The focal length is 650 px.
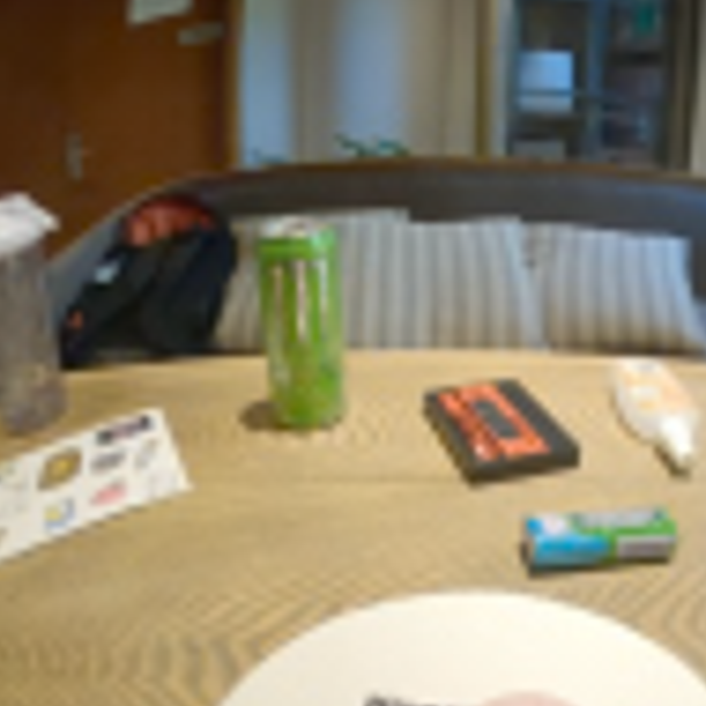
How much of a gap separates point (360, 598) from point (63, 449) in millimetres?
327

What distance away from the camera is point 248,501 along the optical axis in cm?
41.0

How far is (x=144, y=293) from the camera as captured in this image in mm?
1344

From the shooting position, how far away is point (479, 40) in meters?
2.603

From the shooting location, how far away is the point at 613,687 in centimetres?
23.7

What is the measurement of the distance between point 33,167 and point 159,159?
72.0 cm

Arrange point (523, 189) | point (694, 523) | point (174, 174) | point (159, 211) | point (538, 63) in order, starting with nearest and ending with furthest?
point (694, 523), point (523, 189), point (159, 211), point (538, 63), point (174, 174)

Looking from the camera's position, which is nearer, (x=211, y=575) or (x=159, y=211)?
(x=211, y=575)

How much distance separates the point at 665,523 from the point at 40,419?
524 millimetres

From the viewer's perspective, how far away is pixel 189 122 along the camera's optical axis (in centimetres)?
291.6

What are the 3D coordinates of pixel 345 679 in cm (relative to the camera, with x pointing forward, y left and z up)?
(26.2, 0.8, -14.2)

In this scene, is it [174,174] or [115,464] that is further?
[174,174]

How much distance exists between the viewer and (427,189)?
150.9 centimetres

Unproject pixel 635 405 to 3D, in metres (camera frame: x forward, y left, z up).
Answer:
(0.456, -0.210, -0.033)

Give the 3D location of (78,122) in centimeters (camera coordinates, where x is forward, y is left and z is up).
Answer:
(288.6, 141.8, 122.5)

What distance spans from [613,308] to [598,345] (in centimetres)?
8.9

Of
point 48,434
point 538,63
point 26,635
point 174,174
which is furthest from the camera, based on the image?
point 174,174

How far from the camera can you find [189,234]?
5.036ft

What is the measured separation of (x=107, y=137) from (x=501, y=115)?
184.9cm

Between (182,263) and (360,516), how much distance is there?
1150 mm

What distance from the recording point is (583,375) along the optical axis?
549 millimetres

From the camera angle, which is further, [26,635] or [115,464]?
[115,464]

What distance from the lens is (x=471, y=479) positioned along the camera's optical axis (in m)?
0.403
